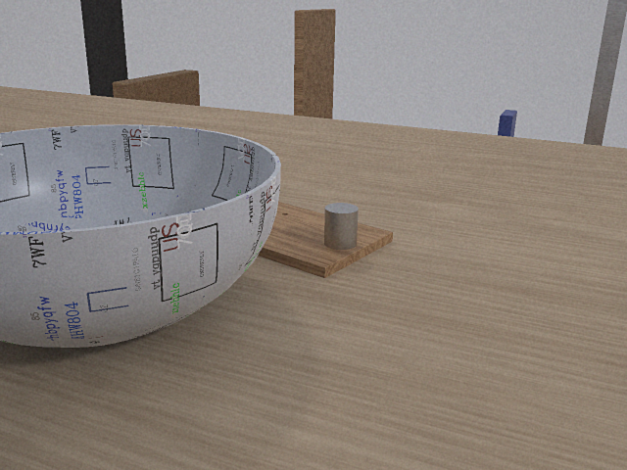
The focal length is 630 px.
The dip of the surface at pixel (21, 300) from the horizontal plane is 74 degrees.
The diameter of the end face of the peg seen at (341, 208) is 0.028 m.
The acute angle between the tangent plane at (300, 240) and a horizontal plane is 0 degrees.
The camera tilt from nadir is 69 degrees.
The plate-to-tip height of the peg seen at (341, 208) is 0.032 m.
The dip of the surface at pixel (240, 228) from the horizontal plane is 83 degrees.
